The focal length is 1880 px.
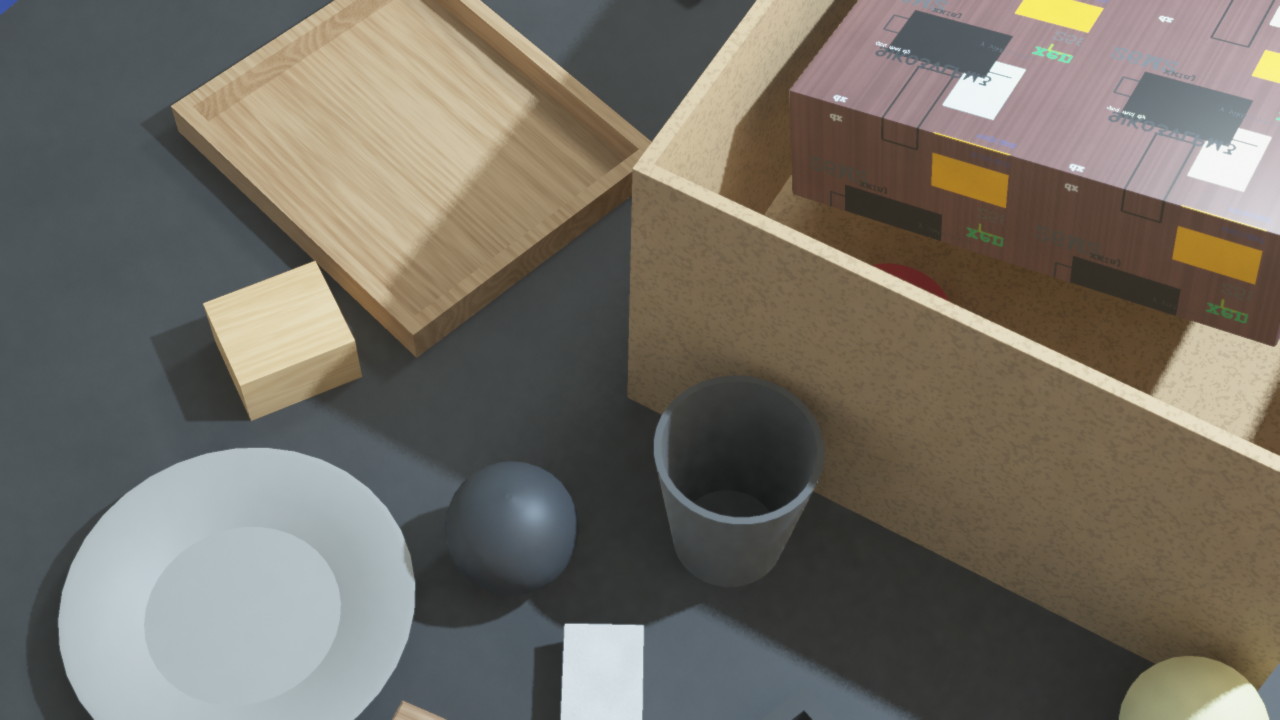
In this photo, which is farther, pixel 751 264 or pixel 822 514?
pixel 822 514

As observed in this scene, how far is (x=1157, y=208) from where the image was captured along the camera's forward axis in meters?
0.721

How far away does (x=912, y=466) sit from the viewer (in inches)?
30.79

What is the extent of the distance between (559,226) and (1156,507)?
1.049ft

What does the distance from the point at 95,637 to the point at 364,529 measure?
4.71 inches

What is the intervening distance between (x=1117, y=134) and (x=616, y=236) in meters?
0.265

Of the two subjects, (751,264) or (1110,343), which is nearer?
(751,264)

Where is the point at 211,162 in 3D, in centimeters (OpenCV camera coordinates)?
(-21.3, -9.8, 93.5)

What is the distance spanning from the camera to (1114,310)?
2.932 ft

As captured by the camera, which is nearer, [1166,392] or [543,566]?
[543,566]

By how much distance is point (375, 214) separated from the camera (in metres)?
0.916

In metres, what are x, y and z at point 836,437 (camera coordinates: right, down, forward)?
(0.083, 0.033, 0.796)

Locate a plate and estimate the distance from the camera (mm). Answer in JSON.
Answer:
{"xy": [238, 594], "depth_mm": 806}

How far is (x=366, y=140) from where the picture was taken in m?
0.941

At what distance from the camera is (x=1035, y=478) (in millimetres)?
741

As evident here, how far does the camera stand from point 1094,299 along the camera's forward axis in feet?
2.943

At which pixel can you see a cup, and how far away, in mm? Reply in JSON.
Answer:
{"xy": [735, 473], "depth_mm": 827}

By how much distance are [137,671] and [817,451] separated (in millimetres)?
296

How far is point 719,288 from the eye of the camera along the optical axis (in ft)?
2.479
